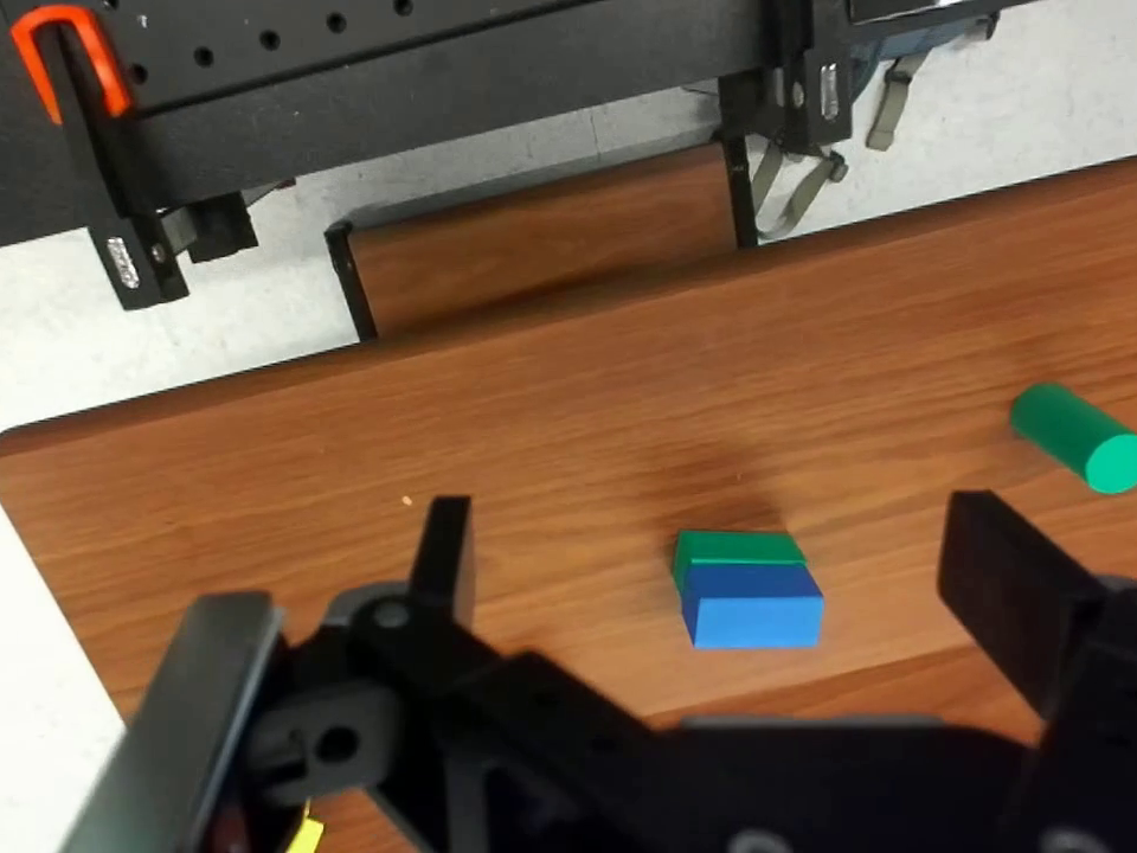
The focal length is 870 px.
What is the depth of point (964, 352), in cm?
43.0
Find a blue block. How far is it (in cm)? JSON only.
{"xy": [755, 619], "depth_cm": 42.3}
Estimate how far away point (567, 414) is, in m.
0.428
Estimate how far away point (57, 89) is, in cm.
32.5
